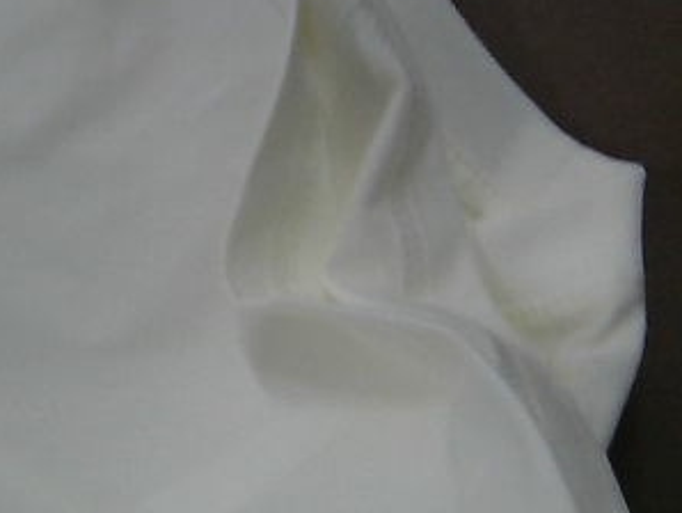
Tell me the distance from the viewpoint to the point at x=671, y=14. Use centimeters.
22.9 centimeters
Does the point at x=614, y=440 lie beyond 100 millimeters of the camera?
yes
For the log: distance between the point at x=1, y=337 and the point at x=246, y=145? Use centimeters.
7.5 centimeters
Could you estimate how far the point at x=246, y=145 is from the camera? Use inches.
9.3 inches
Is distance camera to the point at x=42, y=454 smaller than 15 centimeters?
no
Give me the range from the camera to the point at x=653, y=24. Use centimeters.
23.0 centimeters
